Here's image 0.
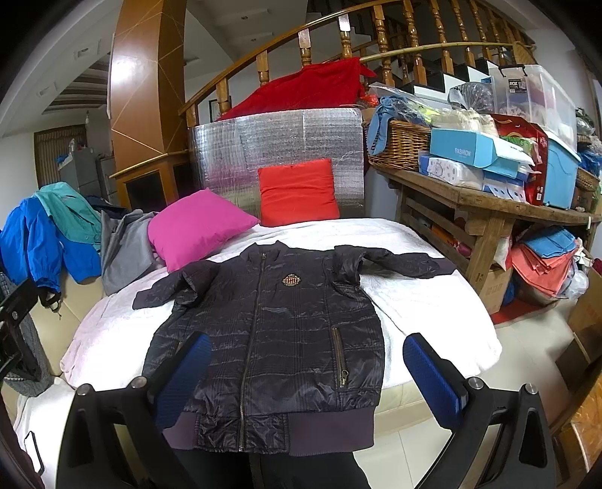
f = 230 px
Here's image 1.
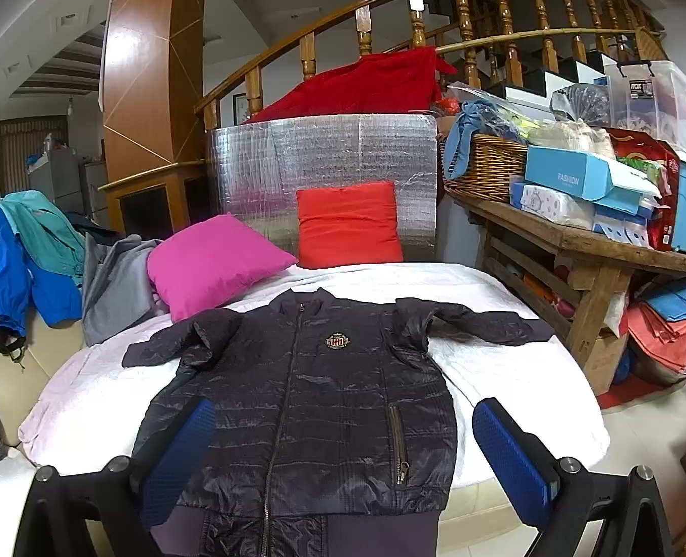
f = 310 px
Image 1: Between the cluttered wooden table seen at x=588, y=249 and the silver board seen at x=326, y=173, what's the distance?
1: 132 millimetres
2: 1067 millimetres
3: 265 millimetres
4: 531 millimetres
2: 1067 millimetres
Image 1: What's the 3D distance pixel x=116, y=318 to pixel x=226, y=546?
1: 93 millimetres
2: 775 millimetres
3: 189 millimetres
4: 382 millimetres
2: 775 millimetres
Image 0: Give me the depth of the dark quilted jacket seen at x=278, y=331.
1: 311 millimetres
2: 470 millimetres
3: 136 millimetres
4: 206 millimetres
2: 470 millimetres
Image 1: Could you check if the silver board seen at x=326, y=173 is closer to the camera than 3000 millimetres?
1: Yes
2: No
1: Yes
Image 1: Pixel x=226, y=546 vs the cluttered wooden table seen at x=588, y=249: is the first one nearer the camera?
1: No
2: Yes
2: Yes
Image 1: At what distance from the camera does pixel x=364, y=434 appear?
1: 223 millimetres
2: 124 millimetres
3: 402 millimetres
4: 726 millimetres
3: 402 millimetres
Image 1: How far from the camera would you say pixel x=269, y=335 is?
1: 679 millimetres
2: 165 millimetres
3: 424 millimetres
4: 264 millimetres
1: 679 millimetres
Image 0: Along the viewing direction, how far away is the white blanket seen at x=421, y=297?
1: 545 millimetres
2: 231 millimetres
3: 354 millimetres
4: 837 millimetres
1: 545 millimetres
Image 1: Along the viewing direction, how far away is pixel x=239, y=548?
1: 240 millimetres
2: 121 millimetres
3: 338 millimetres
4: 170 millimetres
1: 240 millimetres
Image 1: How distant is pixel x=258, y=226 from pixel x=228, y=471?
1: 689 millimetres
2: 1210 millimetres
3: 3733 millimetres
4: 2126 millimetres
2: 1210 millimetres
